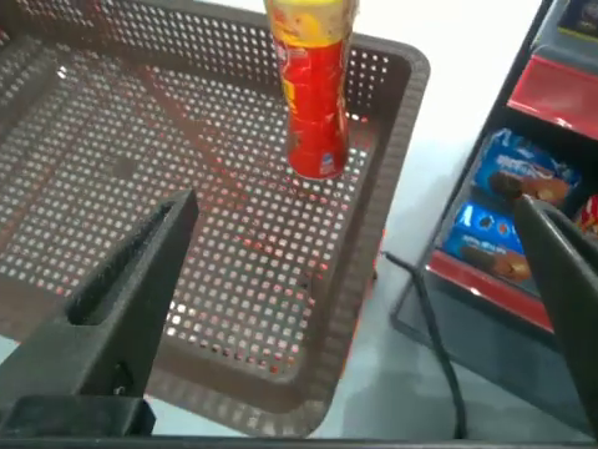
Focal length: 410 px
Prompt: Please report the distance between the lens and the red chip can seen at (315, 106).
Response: 30.6 cm.

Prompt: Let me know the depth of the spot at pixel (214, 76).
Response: 48.3 cm.

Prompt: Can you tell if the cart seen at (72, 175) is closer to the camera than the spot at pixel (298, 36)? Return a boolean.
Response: False

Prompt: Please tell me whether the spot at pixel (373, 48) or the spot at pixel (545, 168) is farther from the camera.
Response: The spot at pixel (545, 168).

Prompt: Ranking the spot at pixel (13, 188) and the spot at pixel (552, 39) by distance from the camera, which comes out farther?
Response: The spot at pixel (13, 188).

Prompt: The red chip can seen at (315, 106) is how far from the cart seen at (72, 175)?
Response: 29.0 cm.

